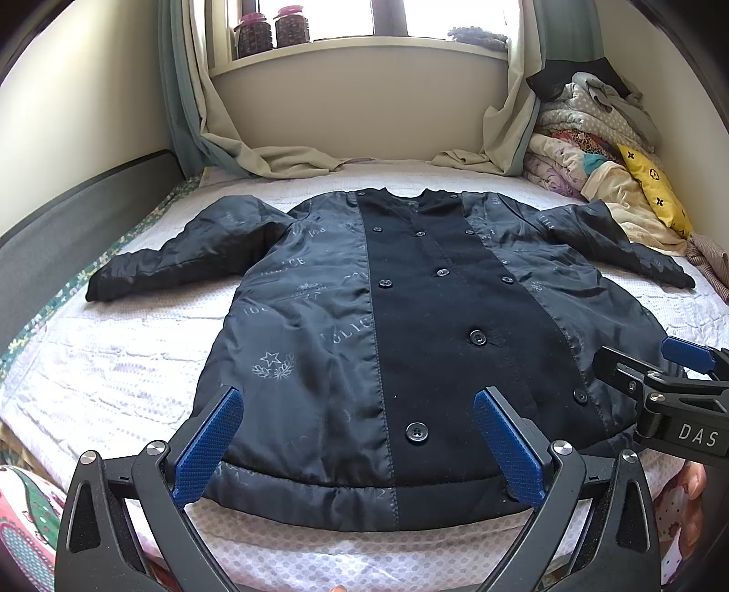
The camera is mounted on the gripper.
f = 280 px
> Which is further into the scene, the spot at pixel (421, 271) or the spot at pixel (356, 90)?
spot at pixel (356, 90)
> The spot at pixel (496, 303) and the spot at pixel (227, 281): which of them is farther from the lens?
spot at pixel (227, 281)
> The spot at pixel (435, 366) is how far from the camera? (Unit: mm)
199
> i need the depth for the spot at pixel (312, 473)
(Unit: mm)
145
> I need to know: is the spot at pixel (590, 220) over 200 mm from the camera? (Y/N)
Y
> distance the spot at pixel (227, 281) and the spot at pixel (421, 271)
(Unit: mm)
260
> Please estimate how far the spot at pixel (435, 366) lies from the spot at pixel (312, 473). (Unit: mm)
114
